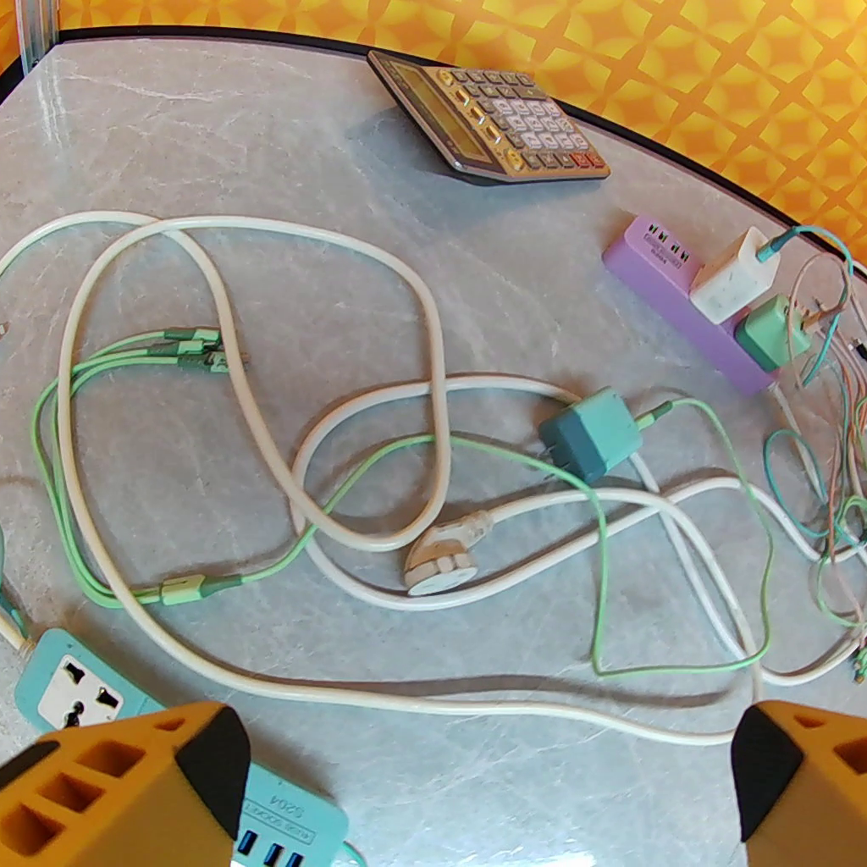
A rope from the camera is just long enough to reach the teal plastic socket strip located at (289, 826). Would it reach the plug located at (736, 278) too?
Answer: no
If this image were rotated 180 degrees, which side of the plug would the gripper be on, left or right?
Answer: right
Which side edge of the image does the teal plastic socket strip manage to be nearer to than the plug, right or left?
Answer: left
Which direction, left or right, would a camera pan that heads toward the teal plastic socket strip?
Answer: left
